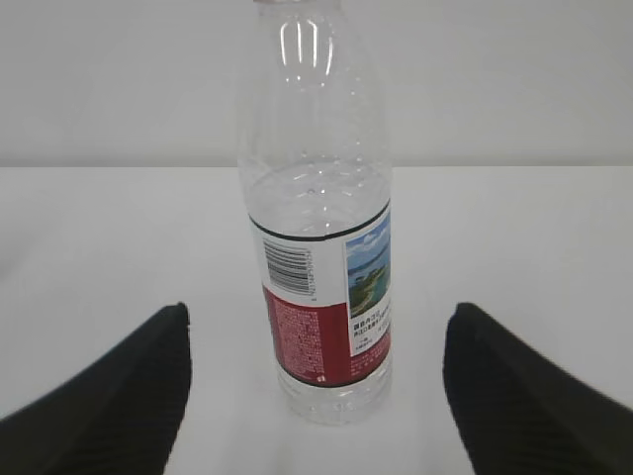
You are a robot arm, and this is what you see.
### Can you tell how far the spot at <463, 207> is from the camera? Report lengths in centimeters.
41.3

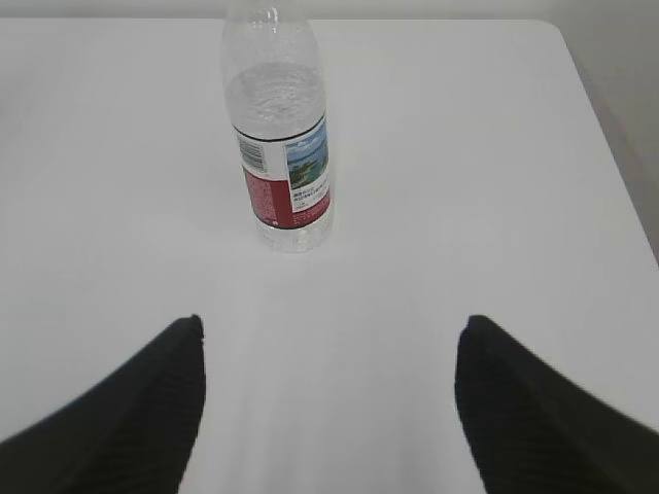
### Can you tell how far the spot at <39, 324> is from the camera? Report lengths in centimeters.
36.9

